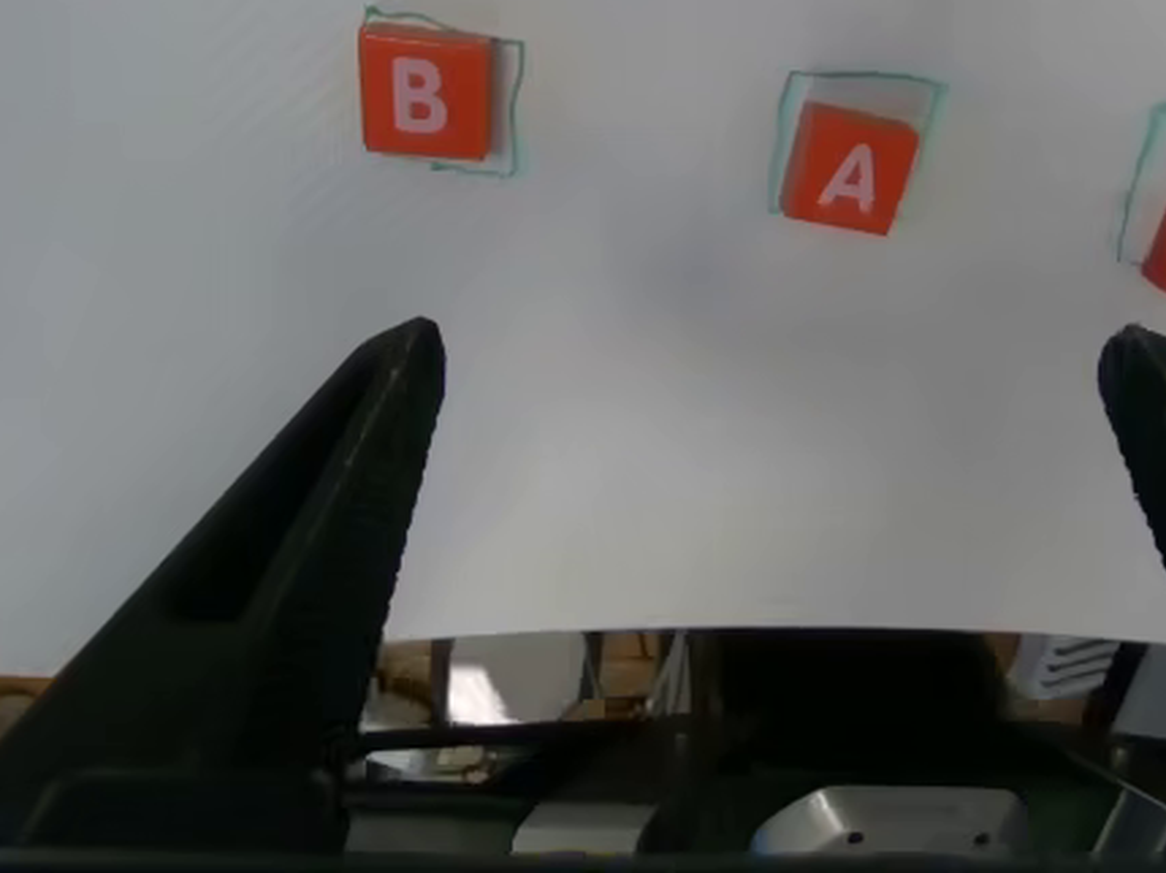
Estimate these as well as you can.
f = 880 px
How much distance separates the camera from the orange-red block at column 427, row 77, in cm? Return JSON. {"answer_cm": 21.3}
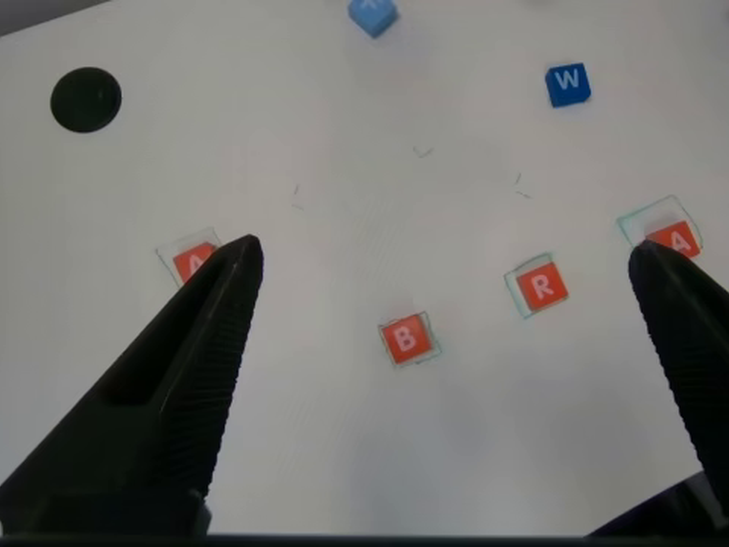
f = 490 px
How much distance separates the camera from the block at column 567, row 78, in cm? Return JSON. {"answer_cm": 40.8}
